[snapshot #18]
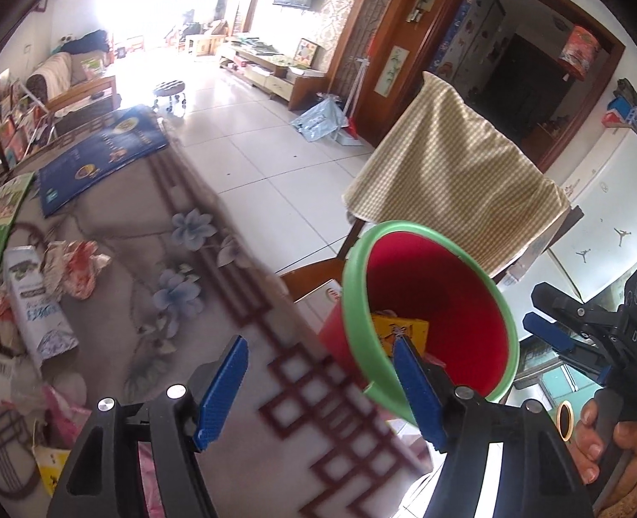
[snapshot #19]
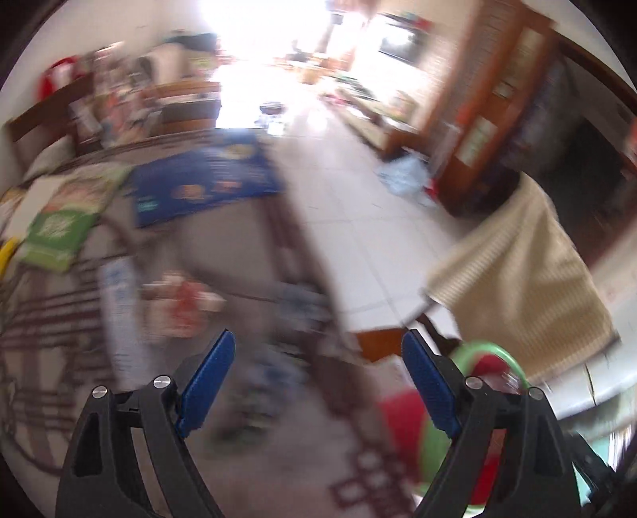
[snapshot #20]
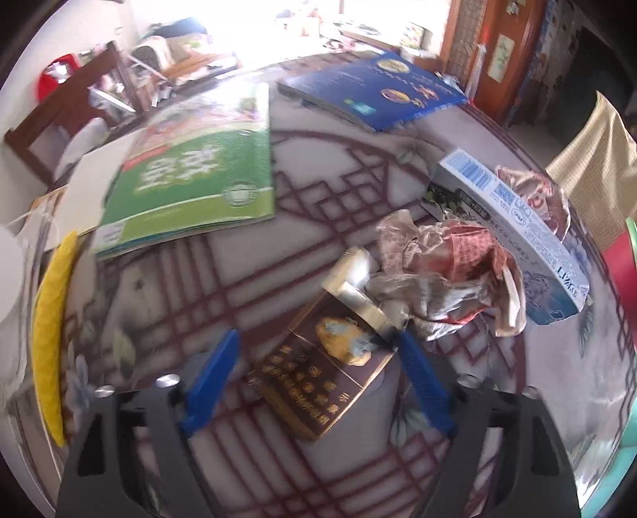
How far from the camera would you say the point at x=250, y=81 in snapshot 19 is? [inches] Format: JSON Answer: {"value_in": 120.4}
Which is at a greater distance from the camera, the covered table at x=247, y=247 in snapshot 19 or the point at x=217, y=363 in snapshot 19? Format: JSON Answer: {"value": "covered table at x=247, y=247 in snapshot 19"}
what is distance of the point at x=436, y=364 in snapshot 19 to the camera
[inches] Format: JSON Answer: {"value_in": 3.2}
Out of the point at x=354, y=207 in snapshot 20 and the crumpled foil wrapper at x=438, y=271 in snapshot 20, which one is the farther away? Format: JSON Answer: {"value": "point at x=354, y=207 in snapshot 20"}
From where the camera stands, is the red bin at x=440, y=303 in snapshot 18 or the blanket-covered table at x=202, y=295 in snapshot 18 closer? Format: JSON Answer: {"value": "blanket-covered table"}
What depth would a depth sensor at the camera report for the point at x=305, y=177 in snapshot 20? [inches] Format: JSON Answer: {"value_in": 7.6}
